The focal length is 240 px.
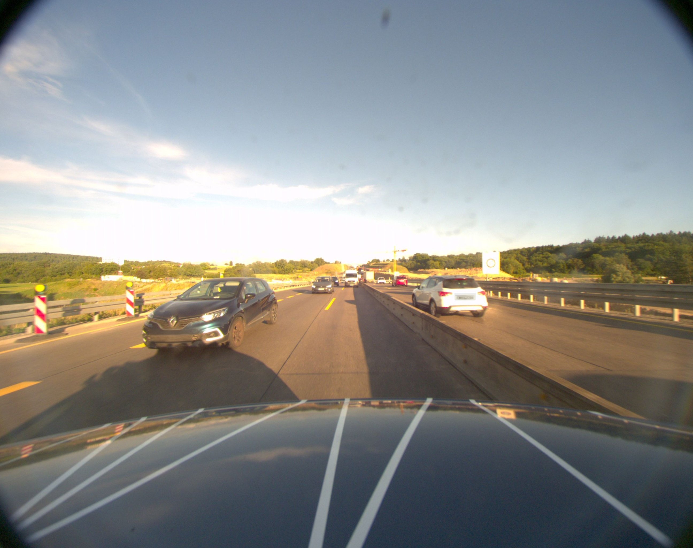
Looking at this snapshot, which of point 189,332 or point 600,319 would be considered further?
point 600,319

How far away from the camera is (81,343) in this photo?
6592 mm

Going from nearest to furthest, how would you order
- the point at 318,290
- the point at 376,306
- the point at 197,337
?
the point at 197,337 → the point at 376,306 → the point at 318,290

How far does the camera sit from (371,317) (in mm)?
10167

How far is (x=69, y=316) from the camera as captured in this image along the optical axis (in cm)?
812

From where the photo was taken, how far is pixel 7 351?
5961mm

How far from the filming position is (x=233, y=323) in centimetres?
516

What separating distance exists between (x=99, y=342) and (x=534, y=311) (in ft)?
52.3

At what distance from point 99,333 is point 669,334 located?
16748 millimetres

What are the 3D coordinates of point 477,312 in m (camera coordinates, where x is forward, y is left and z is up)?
(6.42, -3.42, -0.94)

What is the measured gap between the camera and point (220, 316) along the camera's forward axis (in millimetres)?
5118

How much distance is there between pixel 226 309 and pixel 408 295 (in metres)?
17.7

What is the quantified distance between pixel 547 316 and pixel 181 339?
12.3 meters

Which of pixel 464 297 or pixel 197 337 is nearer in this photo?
pixel 197 337

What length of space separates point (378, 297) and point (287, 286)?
81.6ft

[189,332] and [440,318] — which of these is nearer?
[189,332]

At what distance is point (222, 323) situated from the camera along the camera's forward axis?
5008 mm

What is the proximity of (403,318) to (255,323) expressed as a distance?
443cm

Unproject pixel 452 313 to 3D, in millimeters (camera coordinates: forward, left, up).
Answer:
(6784, -2917, -1017)

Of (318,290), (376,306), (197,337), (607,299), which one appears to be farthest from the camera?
(318,290)

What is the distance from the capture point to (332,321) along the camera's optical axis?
9.08 m

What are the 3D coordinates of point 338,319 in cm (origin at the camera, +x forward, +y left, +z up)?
(943, 35, -164)

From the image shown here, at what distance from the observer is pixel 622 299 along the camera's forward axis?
8707 millimetres
